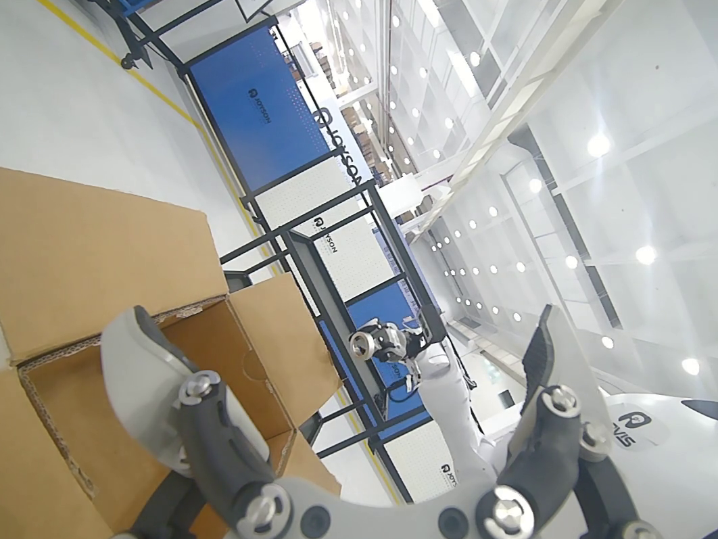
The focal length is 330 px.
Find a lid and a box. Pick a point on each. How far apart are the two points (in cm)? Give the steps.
Lid: at (278, 322), depth ~ 51.6 cm
Box: at (67, 255), depth ~ 21.7 cm
Gap across the image ~ 9.0 cm
Depth gap = 51.6 - 21.7 = 29.9 cm
Distance = sqrt(gap across the image**2 + depth gap**2) = sqrt(9.0**2 + 29.9**2) = 31.2 cm
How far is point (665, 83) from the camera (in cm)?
414.7
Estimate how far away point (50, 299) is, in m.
0.196
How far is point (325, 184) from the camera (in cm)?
320.2
